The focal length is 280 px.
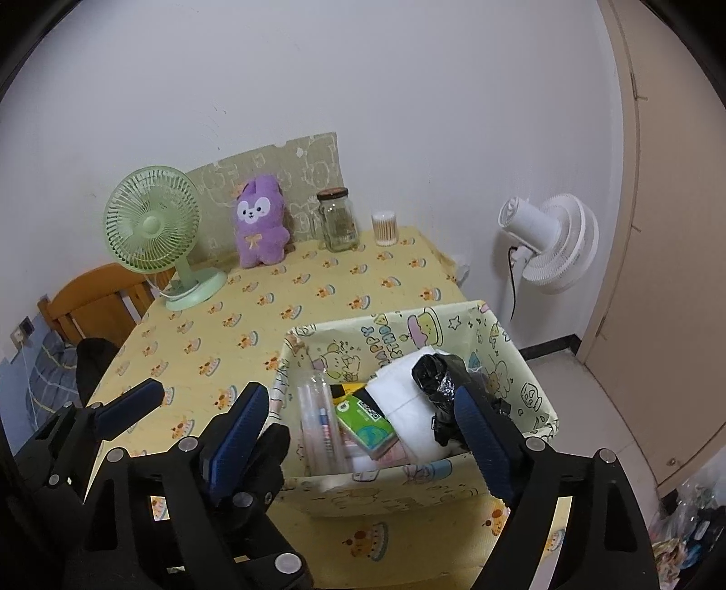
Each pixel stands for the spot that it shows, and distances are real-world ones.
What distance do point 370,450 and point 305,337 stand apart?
0.121m

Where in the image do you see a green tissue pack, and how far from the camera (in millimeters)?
[363, 420], 219 millimeters

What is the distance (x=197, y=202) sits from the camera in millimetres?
456

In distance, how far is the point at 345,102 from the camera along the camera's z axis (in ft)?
1.785

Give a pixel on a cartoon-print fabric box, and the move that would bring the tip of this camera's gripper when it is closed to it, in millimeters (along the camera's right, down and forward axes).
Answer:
(395, 318), offset (31, -31, 133)

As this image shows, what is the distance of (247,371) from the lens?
365 mm

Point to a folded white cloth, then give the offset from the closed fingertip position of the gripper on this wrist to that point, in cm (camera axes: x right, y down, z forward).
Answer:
(402,400), offset (3.1, 3.1, 7.8)

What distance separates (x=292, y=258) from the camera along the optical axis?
0.663m

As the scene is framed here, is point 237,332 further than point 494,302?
No

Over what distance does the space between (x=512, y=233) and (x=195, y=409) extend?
2.492 ft

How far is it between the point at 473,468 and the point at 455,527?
0.309ft

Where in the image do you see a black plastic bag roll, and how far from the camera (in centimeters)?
(434,377), 17.3 centimeters

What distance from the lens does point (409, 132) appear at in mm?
601

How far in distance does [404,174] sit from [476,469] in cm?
69.8

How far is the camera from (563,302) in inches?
38.97

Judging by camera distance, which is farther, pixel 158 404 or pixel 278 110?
pixel 278 110

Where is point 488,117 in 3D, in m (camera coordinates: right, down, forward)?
(0.352, -0.537, 0.571)

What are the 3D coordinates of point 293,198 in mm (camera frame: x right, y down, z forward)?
(-176, -299, 679)

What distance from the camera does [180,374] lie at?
0.374 metres

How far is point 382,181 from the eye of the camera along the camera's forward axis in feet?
2.216
